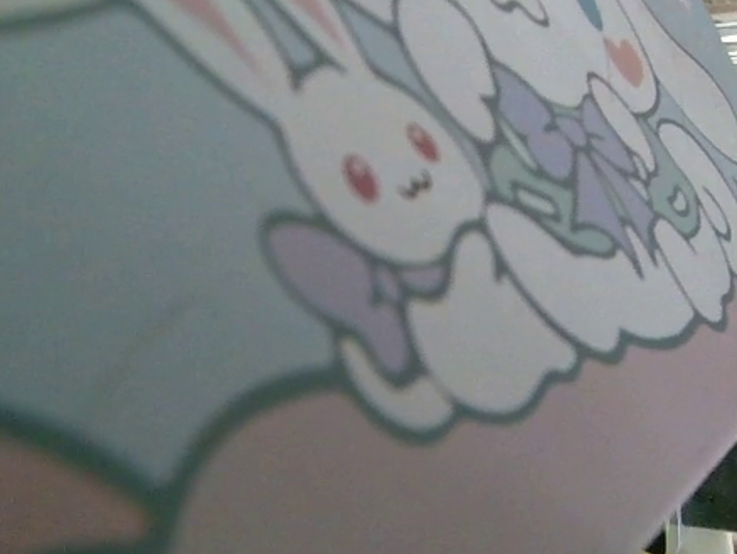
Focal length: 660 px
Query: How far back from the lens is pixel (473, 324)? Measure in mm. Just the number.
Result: 52
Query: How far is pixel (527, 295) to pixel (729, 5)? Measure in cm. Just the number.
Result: 77.0
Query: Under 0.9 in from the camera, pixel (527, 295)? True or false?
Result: False.
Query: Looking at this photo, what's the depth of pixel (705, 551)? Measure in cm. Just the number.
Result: 15.6
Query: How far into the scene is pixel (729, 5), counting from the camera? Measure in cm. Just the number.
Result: 66.8
